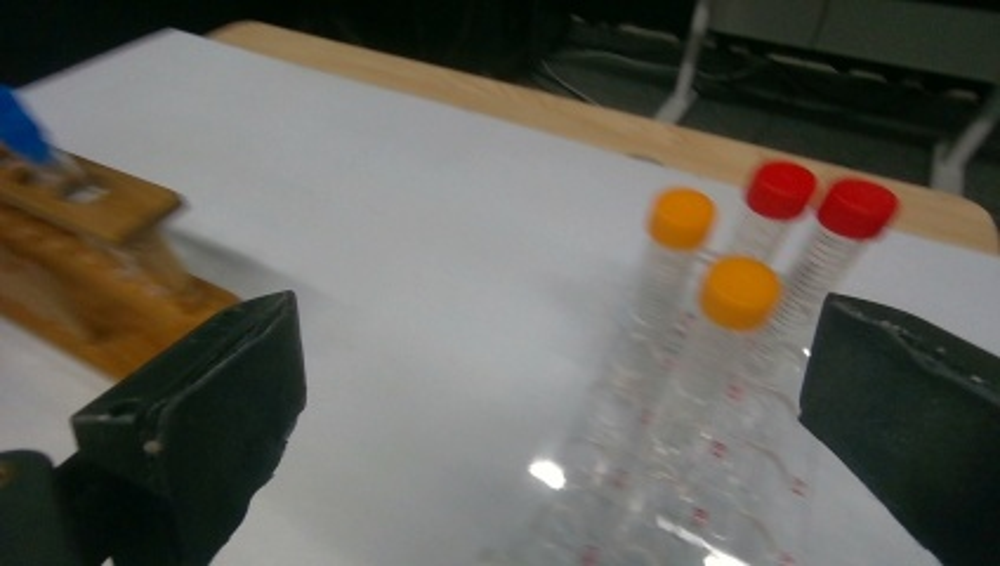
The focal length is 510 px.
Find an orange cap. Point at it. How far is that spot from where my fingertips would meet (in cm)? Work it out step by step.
Where the fingertips would meet: at (539, 312), depth ≈ 11.2 cm
Orange cap: at (682, 215), depth ≈ 16.4 cm
Ahead = object depth − fingertip depth = 16.4 − 11.2 = 5.2 cm
Right of the fingertips ≈ 5.0 cm
Down from the fingertips ≈ -2.8 cm
Distance = √(ahead² + right² + down²) = √(5.2² + 5.0² + (-2.8)²) = 7.7 cm
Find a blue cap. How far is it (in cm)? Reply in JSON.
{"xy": [36, 149], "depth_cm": 21.8}
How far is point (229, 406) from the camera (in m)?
0.07
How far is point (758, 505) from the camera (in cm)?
21.4
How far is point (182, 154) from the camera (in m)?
0.41
